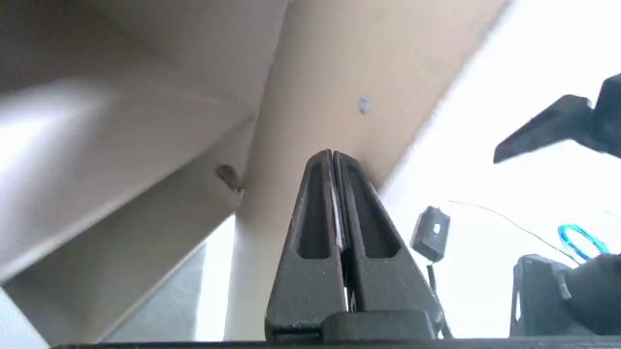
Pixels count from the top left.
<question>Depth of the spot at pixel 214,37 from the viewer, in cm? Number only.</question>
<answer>52.8</answer>
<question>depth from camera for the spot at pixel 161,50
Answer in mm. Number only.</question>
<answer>588</answer>
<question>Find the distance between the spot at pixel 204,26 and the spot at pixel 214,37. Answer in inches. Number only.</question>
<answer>0.9</answer>
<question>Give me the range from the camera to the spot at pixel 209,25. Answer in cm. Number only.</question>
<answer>51.9</answer>
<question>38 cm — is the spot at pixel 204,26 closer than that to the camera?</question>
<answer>no</answer>
